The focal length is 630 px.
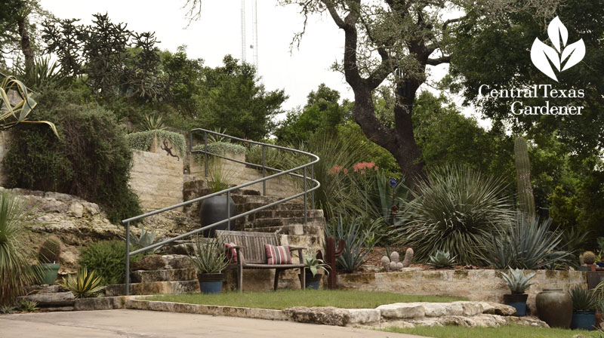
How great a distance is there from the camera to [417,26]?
1393 cm

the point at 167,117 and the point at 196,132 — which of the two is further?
the point at 167,117

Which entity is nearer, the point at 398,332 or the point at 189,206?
the point at 398,332

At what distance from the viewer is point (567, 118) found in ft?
39.5

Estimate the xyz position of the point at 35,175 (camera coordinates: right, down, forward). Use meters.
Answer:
(-3.95, 0.10, 9.30)

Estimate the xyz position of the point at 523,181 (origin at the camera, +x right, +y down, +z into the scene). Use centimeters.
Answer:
(413, 23, 1171)

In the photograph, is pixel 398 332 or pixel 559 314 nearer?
pixel 398 332

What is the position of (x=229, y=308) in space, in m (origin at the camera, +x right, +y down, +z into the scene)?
(-0.70, 1.34, 6.05)

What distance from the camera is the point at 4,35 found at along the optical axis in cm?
1789

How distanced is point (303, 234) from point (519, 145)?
4.77 meters

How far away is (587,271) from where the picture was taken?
10414 millimetres

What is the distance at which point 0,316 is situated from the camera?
6.41 meters

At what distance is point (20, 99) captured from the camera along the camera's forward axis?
31.5 ft

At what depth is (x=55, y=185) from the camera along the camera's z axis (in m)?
9.43

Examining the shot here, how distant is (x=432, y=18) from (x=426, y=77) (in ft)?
4.27

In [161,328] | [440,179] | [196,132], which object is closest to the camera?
[161,328]

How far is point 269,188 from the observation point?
13.9 m

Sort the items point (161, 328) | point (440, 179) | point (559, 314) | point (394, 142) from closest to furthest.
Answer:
point (161, 328) → point (559, 314) → point (440, 179) → point (394, 142)

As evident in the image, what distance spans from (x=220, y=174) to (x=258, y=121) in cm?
1013

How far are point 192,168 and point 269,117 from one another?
10.4 m

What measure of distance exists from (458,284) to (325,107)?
2076 centimetres

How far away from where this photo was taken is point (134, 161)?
1138 centimetres

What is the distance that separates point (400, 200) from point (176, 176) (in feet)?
14.5
